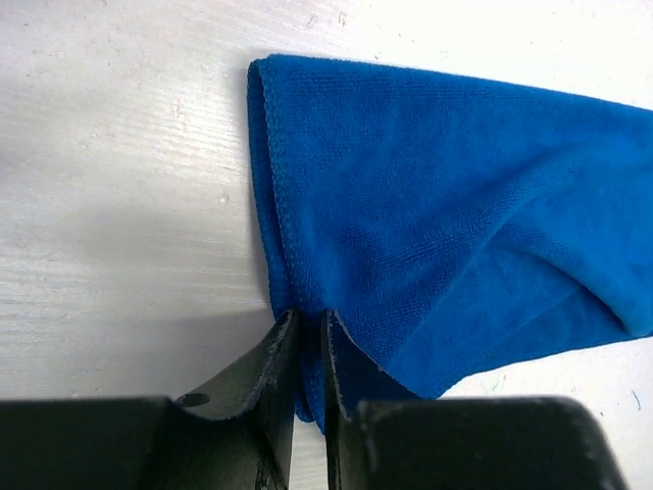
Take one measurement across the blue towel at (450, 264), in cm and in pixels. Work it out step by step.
Physical size ≈ 14.1 cm
Opposite edges: (450, 75), (450, 386)
Apparent size = 386 - 75 = 311 px
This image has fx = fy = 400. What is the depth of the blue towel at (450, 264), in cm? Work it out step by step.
Depth = focal length · physical size / apparent size = 400 · 14.1 / 311 = 18.1 cm
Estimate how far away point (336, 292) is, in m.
0.15
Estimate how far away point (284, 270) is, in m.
0.14
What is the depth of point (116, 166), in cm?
11.9
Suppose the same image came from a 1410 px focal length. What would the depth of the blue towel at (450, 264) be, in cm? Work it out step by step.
Depth = focal length · physical size / apparent size = 1410 · 14.1 / 311 = 63.9 cm
